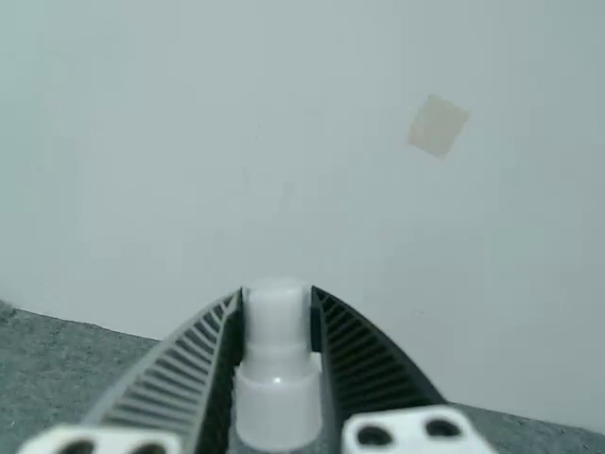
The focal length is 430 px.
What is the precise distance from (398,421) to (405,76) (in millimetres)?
448

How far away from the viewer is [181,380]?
0.293ft

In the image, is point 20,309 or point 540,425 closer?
point 20,309

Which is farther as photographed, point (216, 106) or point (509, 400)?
point (509, 400)

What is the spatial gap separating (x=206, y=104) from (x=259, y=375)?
14.91 inches

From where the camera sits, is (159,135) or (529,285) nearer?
(159,135)

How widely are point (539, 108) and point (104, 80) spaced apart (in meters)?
0.48

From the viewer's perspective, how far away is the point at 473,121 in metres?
0.49

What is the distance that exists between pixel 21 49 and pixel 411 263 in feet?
1.59

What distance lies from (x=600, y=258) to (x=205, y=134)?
0.54 meters

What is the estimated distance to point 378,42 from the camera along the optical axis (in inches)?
17.57

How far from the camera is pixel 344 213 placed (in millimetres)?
511

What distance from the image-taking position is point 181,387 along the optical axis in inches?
3.43

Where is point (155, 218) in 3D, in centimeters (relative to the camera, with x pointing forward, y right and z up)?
(48.1, -16.5, 1.6)

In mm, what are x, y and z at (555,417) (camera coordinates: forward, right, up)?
(683, 406, -296)

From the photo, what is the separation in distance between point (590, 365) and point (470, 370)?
0.20 m

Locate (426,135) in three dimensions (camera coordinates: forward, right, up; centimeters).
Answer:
(49.1, 14.3, 11.2)

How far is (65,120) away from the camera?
0.44m

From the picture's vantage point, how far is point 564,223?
55.5 centimetres

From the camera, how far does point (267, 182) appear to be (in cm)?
48.5

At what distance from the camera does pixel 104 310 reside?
0.51 meters
